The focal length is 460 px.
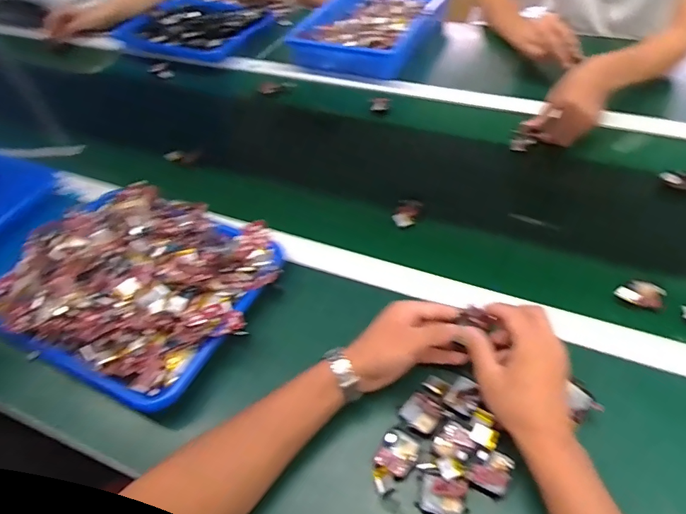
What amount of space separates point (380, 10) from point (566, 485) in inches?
41.32

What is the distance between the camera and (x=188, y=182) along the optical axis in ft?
2.663

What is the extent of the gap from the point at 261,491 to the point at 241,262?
0.275 m

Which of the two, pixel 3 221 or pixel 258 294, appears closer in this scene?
pixel 258 294

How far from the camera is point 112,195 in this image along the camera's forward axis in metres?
0.724

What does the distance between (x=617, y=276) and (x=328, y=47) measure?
686 millimetres

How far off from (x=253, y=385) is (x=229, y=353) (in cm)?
5.9

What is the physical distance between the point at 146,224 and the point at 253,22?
638 mm

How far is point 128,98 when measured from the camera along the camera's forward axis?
118.6 centimetres

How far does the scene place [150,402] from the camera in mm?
507

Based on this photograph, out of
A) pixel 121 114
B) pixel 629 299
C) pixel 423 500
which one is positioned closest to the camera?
pixel 423 500

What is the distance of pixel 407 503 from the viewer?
43.2 centimetres

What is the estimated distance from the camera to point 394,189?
3.785ft

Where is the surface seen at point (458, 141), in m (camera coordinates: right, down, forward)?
(0.290, -0.289, 1.135)

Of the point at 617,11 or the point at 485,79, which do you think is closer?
the point at 617,11

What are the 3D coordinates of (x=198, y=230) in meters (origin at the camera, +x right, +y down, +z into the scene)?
(-0.182, -0.034, 0.614)

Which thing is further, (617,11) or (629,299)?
(617,11)

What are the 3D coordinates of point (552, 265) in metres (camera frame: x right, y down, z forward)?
(0.265, 0.010, 0.563)

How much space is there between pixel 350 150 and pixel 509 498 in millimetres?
808

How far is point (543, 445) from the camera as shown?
366 mm

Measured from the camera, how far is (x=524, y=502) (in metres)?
0.403

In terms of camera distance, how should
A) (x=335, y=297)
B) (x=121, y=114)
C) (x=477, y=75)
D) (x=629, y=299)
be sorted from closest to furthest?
(x=629, y=299) → (x=335, y=297) → (x=477, y=75) → (x=121, y=114)

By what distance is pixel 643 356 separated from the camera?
479mm
